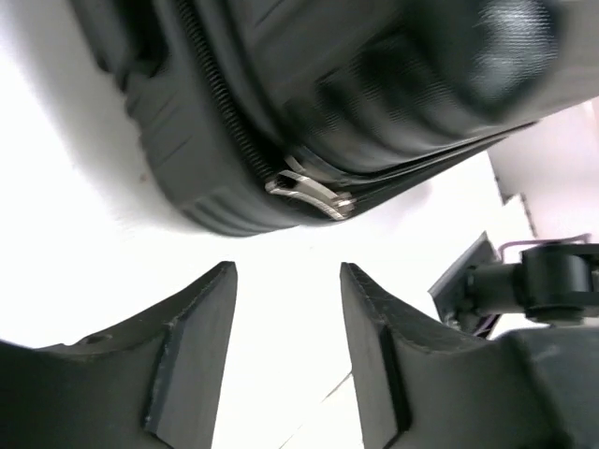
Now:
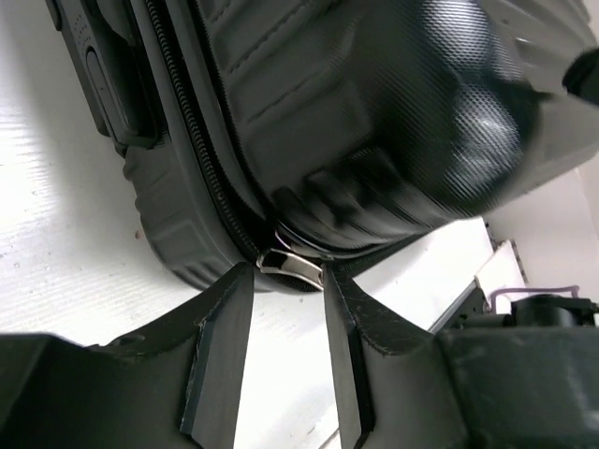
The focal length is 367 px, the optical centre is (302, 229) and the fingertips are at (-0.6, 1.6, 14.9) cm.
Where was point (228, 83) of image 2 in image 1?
out of view
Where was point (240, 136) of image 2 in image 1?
[247, 43]
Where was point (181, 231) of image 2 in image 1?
[188, 165]
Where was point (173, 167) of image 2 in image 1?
[179, 93]
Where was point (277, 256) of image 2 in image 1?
[289, 179]
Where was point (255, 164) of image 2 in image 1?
[265, 75]
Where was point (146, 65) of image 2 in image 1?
out of view
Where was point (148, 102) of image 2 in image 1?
[148, 23]
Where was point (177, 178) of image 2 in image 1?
[182, 102]
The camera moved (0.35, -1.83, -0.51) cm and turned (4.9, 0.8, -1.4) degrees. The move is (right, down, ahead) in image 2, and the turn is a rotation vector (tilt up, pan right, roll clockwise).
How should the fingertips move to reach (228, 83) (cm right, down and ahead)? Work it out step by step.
In image 1: out of view, so can't triangulate
Depth ~ 13.7 cm
Right of the camera = (x - centre x) * depth / focal length = (228 - 302) * 13.7 / 367 = -2.8 cm
Down from the camera = (y - centre y) * depth / focal length = (83 - 229) * 13.7 / 367 = -5.5 cm
Offset = (right, down, depth) - fingertips = (-2.8, -5.5, 13.7) - (-0.6, 1.6, 14.9) = (-2.2, -7.1, -1.2) cm
Between the fingers? no
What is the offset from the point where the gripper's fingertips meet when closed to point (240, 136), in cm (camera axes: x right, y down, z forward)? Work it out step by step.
In image 1: (247, 43)
Lens distortion: small
Corrected for the turn = (247, 43) rotated by (-4.9, -0.8, 1.4) degrees = (248, 79)
Shift in y = 79 - 136 = -57 px
Pixels from centre = 79 - 229 = -150 px
Depth = (focal length * move down - pixels from centre * move ahead) / shift = (367 * (-1.83) - (-150) * (-0.51)) / (-57) = (-671.61 - 76.5) / (-57) = -748.11 / (-57) = 13.1 cm
Right of the camera = (x - centre x) * depth / focal length = (240 - 302) * 13.1 / 367 = -2.2 cm
Down from the camera = (y - centre y) * depth / focal length = (136 - 229) * 13.1 / 367 = -3.3 cm
Offset = (right, down, depth) - fingertips = (-2.2, -3.3, 13.1) - (-0.6, 1.6, 14.9) = (-1.6, -4.9, -1.8) cm
Between the fingers? no
